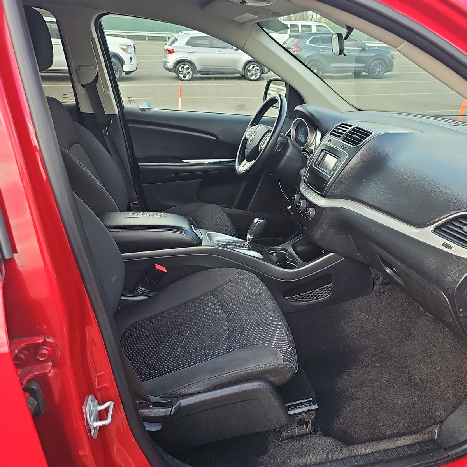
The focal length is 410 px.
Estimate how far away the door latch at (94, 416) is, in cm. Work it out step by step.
Edge pixels: (92, 394), (92, 438)
Real size: about 7.5 cm
Size in pixels = 438 - 394 = 44 px
Depth = focal length * real size / size in pixels = 410 * 7.5 / 44 = 69.9 cm
